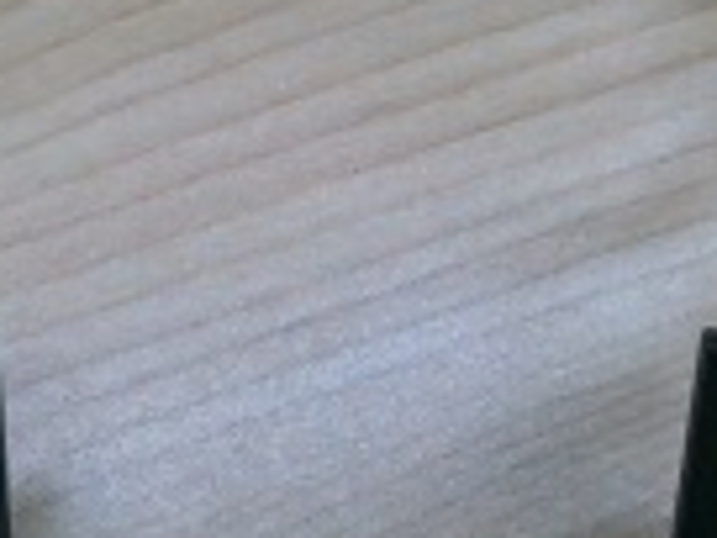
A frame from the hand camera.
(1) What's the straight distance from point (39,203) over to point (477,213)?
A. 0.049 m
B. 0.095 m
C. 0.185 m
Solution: A. 0.049 m
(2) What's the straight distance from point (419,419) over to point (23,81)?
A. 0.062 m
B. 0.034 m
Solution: A. 0.062 m
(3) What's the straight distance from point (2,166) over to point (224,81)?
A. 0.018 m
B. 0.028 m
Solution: B. 0.028 m
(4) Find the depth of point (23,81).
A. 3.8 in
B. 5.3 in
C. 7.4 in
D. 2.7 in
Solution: B. 5.3 in
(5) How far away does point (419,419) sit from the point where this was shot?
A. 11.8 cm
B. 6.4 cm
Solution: A. 11.8 cm
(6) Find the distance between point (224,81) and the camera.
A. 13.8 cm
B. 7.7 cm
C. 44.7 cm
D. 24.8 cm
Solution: A. 13.8 cm
